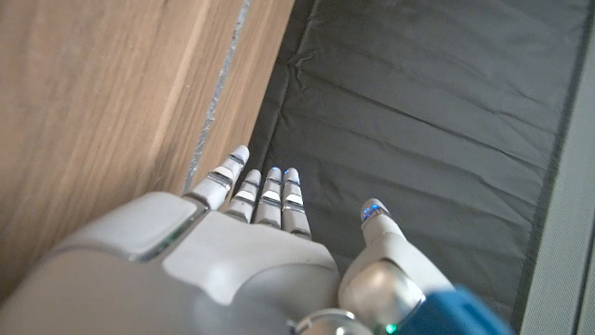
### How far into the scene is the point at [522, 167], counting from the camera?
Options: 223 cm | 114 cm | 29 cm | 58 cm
58 cm

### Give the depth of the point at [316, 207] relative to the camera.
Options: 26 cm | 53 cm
53 cm

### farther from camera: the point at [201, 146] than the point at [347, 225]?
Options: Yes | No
No

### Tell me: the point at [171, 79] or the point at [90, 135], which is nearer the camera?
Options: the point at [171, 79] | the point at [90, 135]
the point at [90, 135]

